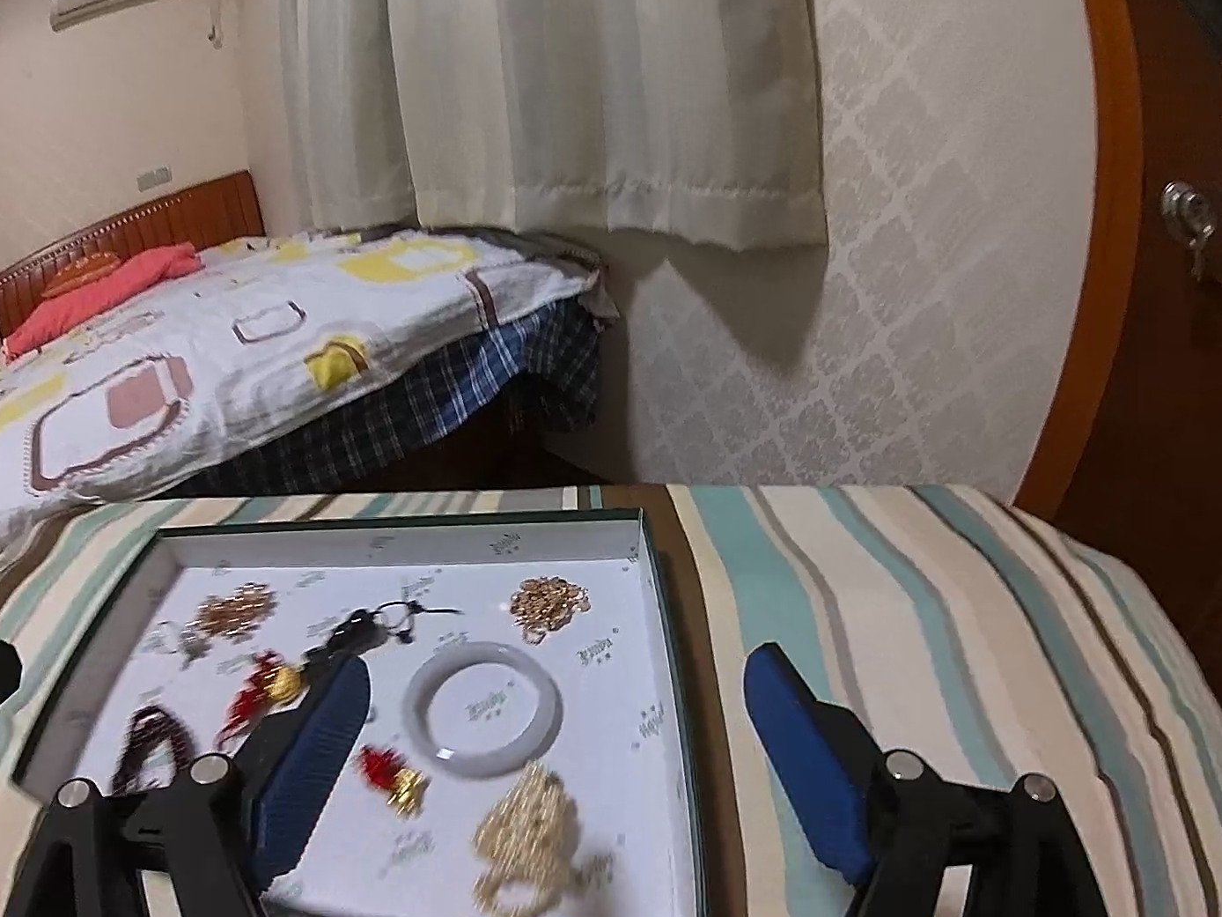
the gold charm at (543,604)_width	4 centimetres
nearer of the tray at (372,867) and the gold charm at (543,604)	the tray
